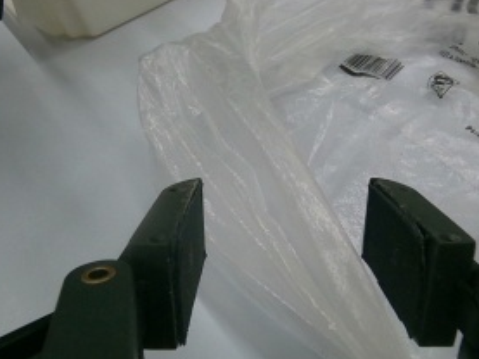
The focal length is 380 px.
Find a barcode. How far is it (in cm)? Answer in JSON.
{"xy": [372, 68], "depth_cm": 24.9}
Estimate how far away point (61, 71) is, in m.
0.303
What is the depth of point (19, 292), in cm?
18.5
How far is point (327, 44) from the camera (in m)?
0.265
